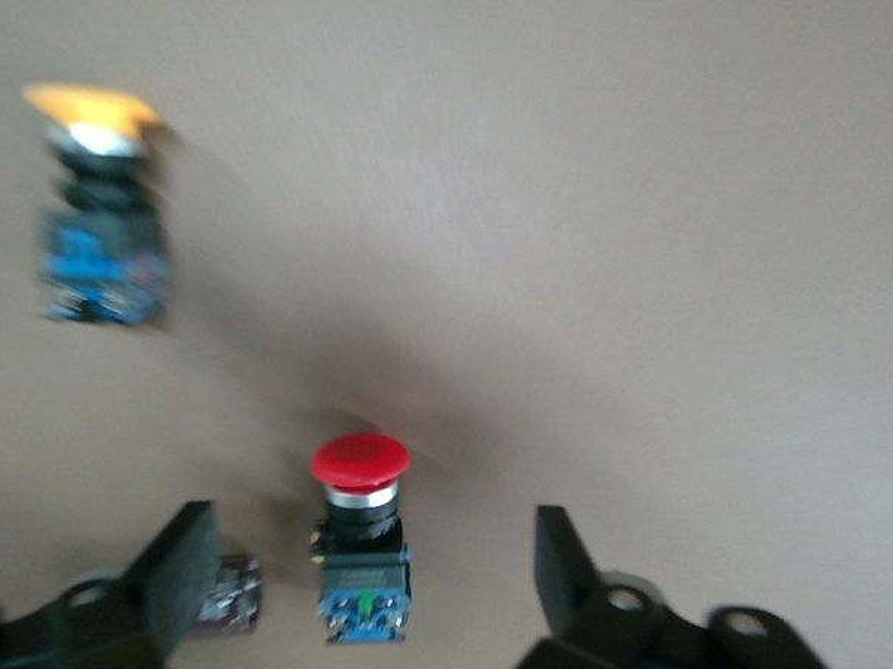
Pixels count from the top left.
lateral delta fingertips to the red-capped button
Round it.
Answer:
left 0.01 meters
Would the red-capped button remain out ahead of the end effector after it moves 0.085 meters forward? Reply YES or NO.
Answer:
NO
